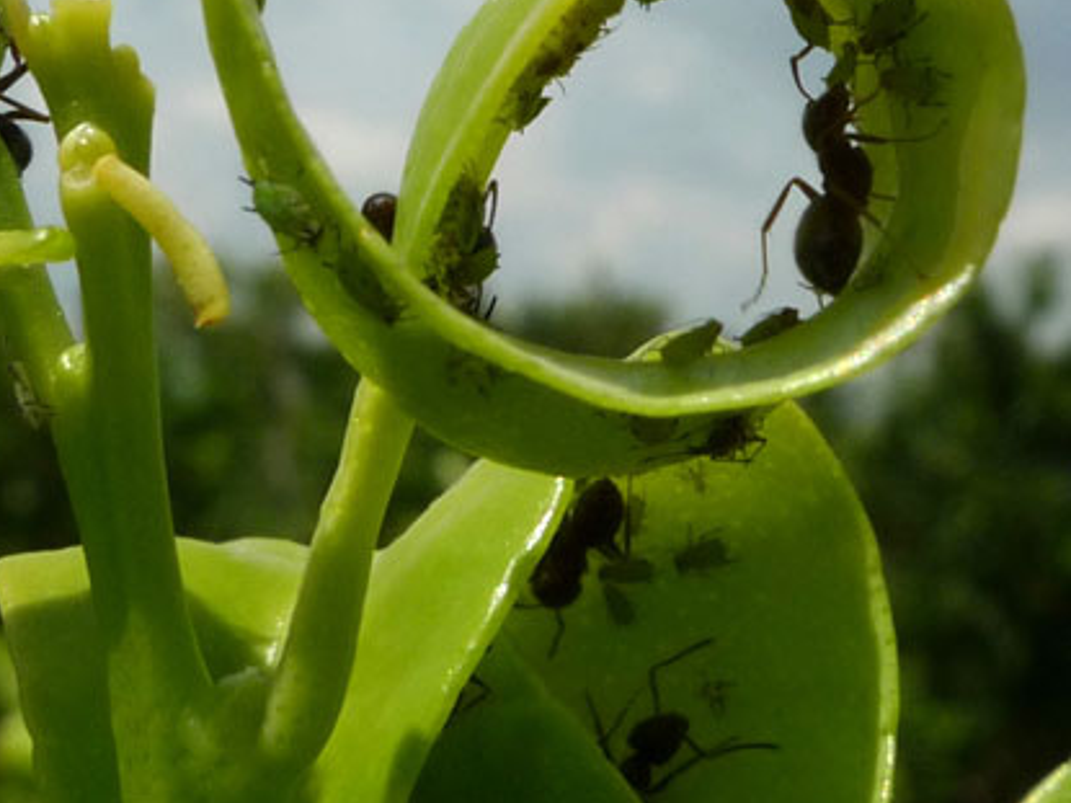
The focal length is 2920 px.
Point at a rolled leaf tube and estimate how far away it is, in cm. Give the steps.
Location: (535, 37)
Endpoints: (295, 277), (1015, 37)
Apparent size = √((1015 − 295)² + (277 − 37)²) = 759 px
Physical size ≈ 1.5 cm
Depth = focal length × physical size / apparent size = 2920 × 1.5 / 759 = 5.8 cm
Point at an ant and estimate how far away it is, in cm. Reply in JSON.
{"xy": [834, 194], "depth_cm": 6.3}
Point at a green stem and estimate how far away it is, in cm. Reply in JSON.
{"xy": [336, 579], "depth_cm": 6.2}
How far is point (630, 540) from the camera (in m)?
0.075
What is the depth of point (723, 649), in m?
0.074
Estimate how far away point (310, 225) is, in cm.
5.6
